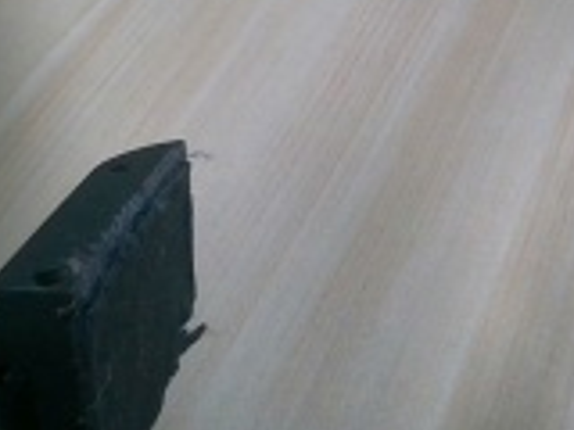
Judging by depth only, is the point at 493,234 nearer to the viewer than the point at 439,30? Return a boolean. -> True
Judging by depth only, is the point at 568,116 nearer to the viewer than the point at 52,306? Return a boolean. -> False
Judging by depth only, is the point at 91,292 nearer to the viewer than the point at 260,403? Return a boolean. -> True
